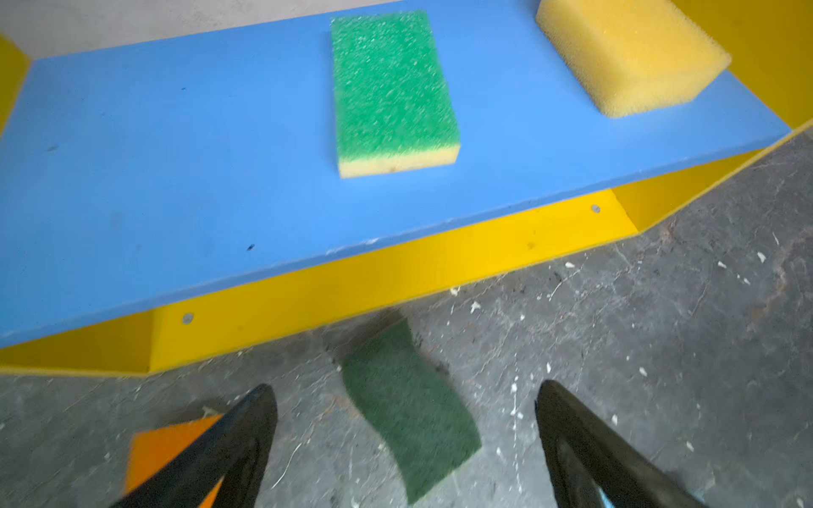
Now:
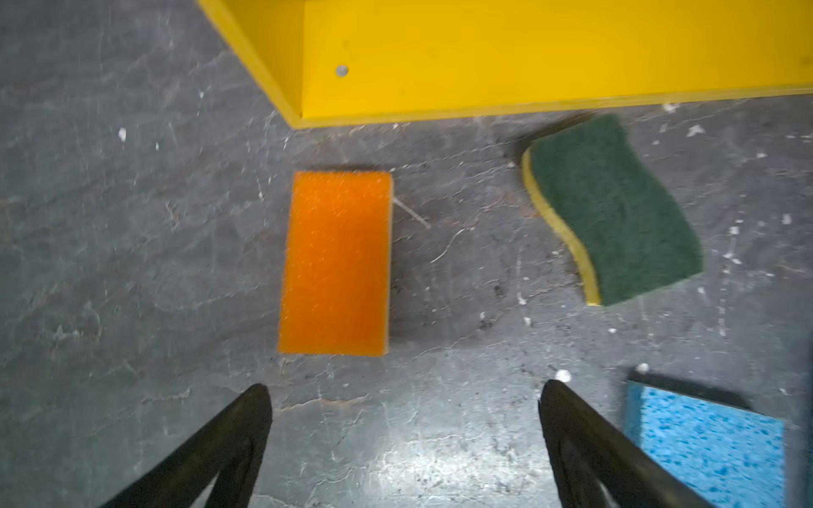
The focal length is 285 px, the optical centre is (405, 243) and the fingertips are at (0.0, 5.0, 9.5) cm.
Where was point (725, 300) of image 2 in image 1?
[517, 455]
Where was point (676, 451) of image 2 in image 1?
out of view
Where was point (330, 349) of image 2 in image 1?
out of view
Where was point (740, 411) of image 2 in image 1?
out of view
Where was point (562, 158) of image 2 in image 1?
[366, 368]
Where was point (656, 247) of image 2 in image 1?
[443, 434]
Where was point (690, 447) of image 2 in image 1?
out of view
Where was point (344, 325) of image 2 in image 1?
out of view
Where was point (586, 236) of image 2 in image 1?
[389, 439]
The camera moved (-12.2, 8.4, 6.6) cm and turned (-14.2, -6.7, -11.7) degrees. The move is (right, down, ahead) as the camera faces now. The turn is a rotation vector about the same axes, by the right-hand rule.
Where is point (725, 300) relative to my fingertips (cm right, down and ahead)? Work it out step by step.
In image 1: (517, 455)
Lens distortion: small
Without the rotation = (517, 455) rotated by (14.2, 6.7, 11.7) degrees = (503, 386)
Parallax in x = 503 − 725 = -222 px
Pixels from centre = 503 − 405 = 98 px
Depth = (focal length × move right − pixels from centre × move ahead) ÷ parallax = (285 × (-12.2) − 98 × 6.6) ÷ (-222) = (-3477 − 646.8) ÷ (-222) = -4123.8 ÷ (-222) = 18.6 cm
Right of the camera ≈ 21.0 cm
Down from the camera ≈ 3.6 cm
From the fingertips = (right, down, depth) − fingertips = (21.0, 3.6, 18.6) − (0.0, 5.0, 9.5) = (21.0, -1.4, 9.1) cm
Between the fingers? no
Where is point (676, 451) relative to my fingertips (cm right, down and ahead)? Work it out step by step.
In image 1: out of view, so can't triangulate
Estimated depth ≈ 16.0 cm
Right of the camera ≈ 15.2 cm
Down from the camera ≈ 11.0 cm
From the fingertips = (right, down, depth) − fingertips = (15.2, 11.0, 16.0) − (0.0, 5.0, 9.5) = (15.2, 6.0, 6.5) cm
Between the fingers? no
